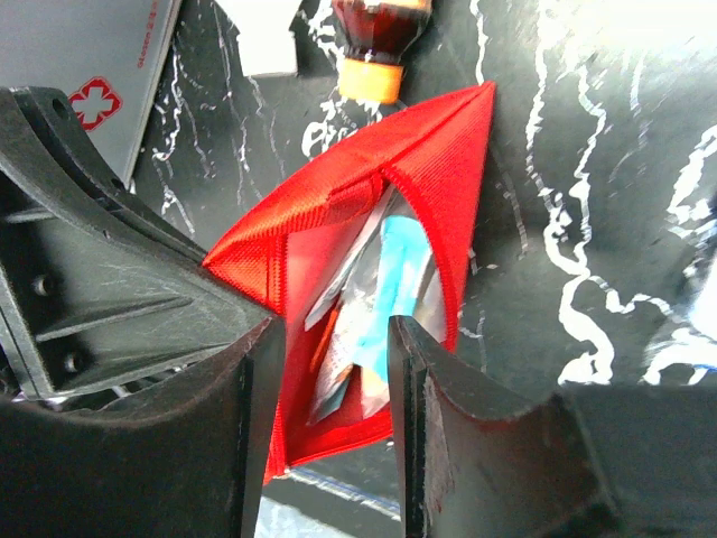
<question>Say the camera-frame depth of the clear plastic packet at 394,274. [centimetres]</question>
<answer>~17.9 cm</answer>
